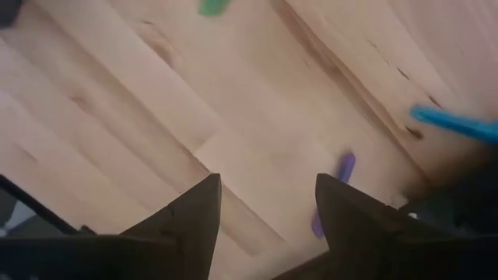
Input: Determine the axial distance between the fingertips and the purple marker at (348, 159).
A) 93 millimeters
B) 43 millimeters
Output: A
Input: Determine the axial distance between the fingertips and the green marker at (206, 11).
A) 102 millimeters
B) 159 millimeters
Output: A
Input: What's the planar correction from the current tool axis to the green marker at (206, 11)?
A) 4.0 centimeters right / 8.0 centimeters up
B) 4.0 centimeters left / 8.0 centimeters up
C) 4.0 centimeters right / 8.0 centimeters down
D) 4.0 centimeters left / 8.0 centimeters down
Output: B
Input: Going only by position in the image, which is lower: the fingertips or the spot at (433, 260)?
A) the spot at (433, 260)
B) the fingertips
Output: A
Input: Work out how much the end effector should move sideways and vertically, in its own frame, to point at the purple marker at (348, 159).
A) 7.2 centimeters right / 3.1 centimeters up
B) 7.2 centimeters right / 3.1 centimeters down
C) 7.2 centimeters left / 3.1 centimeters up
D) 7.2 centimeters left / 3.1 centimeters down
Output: B
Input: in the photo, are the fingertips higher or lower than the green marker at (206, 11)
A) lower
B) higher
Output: A
